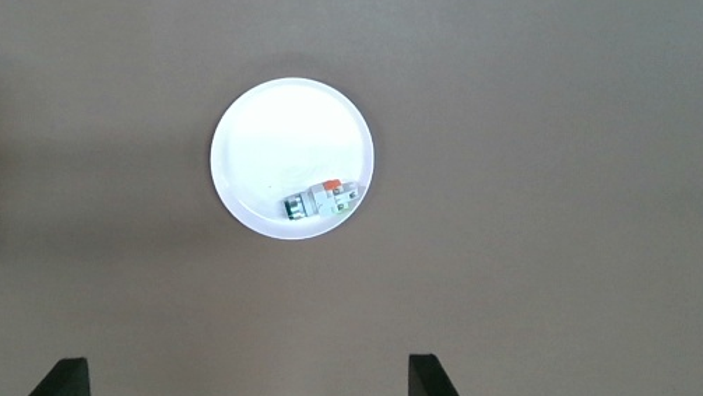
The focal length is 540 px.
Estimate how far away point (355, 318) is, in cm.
67.3
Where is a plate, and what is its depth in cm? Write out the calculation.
Position in the image: (292, 135)
Endpoints: (211, 158), (373, 158)
Apparent span = 373 - 211 = 162 px
Physical span ≈ 18.6 cm
Depth = focal length * physical span / apparent span = 540 * 18.6 / 162 = 62.0 cm
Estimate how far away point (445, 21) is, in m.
0.613
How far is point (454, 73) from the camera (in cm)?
62.4
